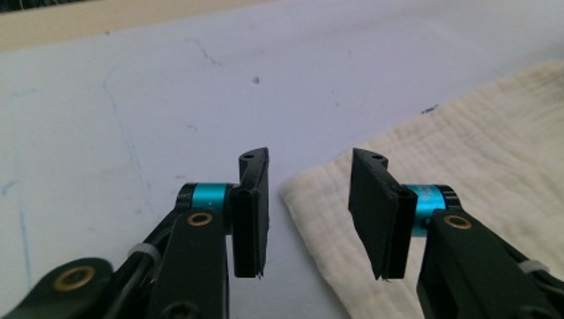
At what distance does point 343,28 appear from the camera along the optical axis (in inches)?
9.95

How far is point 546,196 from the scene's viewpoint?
17.2cm

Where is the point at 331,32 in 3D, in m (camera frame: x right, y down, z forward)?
(0.043, -0.109, 0.247)

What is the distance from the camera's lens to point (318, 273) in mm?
134

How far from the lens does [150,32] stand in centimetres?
22.3

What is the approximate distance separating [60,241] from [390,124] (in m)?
0.194

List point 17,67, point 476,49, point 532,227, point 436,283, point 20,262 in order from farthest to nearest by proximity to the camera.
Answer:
1. point 476,49
2. point 17,67
3. point 532,227
4. point 20,262
5. point 436,283

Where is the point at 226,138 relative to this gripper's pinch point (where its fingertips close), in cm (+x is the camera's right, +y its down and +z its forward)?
(-4.3, -2.0, 5.9)

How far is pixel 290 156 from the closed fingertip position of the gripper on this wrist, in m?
0.058

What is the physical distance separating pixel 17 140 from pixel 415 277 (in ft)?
0.717

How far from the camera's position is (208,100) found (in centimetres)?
18.9

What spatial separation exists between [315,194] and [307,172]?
0.048 ft

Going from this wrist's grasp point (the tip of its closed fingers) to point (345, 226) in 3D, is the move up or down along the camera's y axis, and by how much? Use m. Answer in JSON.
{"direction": "down", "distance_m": 0.027}

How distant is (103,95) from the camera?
0.600 feet

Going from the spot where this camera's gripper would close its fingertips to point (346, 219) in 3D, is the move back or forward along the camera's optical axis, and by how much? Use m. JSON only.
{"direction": "forward", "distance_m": 0.037}

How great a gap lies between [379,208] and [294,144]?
98mm

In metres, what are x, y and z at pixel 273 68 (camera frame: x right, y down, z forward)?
(-0.007, -0.067, 0.213)

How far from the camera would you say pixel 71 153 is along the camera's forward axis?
157 mm

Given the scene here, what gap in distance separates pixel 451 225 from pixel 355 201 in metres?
0.038

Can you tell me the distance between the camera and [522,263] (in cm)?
6.2

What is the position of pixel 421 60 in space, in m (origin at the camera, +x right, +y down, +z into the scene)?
(0.114, -0.082, 0.237)

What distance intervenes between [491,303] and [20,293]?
158mm

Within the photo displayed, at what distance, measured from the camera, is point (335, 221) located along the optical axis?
0.150m

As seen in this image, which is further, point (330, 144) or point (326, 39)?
point (326, 39)

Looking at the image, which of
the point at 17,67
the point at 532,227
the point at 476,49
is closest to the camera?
the point at 532,227

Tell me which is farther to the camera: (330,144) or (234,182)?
(330,144)

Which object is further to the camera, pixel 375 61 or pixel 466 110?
pixel 375 61
